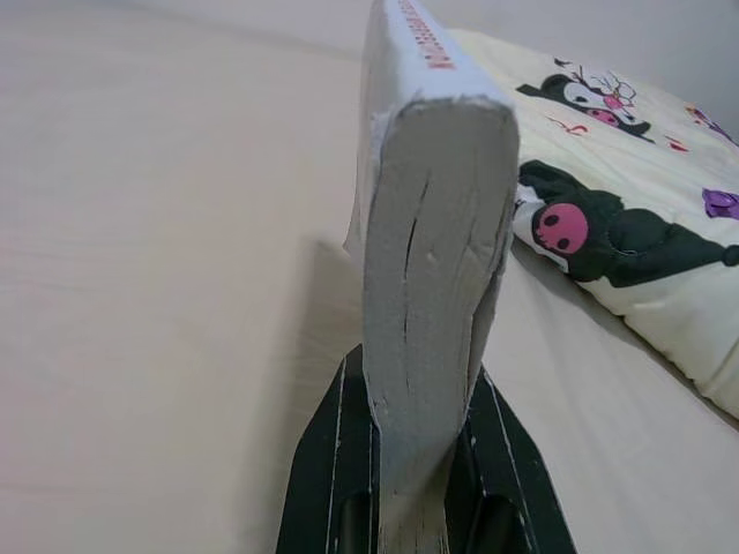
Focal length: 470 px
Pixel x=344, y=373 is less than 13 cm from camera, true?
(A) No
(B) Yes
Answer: (B)
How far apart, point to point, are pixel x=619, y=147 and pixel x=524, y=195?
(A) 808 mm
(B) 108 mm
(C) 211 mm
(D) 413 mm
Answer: (C)
